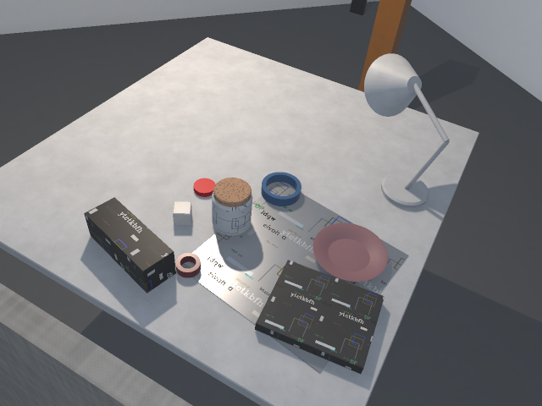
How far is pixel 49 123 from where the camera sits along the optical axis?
2.528 m

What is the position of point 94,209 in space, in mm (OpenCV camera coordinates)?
(-362, 13, 971)

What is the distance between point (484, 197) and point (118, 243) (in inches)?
79.47

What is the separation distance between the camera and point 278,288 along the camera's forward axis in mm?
924

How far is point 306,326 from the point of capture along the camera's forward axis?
2.858 feet

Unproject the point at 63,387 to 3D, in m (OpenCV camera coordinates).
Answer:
(-0.143, 0.128, 0.327)

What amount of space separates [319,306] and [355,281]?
0.103 metres

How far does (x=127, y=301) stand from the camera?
0.905 m

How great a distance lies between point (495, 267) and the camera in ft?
6.781

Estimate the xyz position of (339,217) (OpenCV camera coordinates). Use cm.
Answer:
(15.9, 3.5, 110.7)

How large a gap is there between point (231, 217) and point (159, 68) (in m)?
0.748

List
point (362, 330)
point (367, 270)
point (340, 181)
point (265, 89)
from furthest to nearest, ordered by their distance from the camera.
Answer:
point (265, 89)
point (340, 181)
point (367, 270)
point (362, 330)

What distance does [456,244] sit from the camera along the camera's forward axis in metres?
2.148

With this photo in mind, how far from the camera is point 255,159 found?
123.5 centimetres

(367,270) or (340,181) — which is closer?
(367,270)

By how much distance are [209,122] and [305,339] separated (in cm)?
71.6

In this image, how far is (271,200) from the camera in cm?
111.4

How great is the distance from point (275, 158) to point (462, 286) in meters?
1.176

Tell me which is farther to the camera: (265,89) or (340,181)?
(265,89)

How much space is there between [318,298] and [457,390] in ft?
3.416

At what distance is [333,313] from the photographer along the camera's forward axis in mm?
895

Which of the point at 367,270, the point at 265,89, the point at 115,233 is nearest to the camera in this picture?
the point at 115,233

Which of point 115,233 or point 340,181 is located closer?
point 115,233
